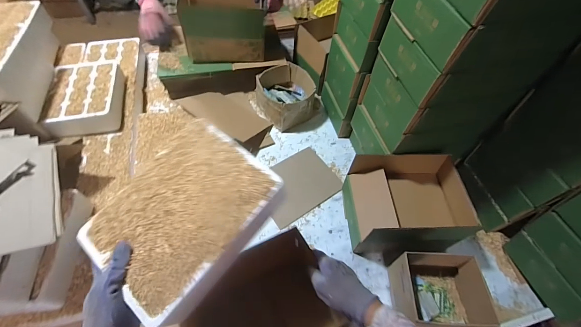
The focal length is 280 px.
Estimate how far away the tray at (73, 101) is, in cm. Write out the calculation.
Edges: (45, 100), (124, 100)
Physical size ≈ 24.5 cm
Size in pixels = 124 - 45 = 79 px
Depth = focal length · physical size / size in pixels = 280 · 24.5 / 79 = 86.8 cm
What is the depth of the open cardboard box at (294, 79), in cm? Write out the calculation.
Edges: (286, 63), (286, 130)
Physical size ≈ 23.8 cm
Size in pixels = 130 - 63 = 67 px
Depth = focal length · physical size / size in pixels = 280 · 23.8 / 67 = 99.5 cm
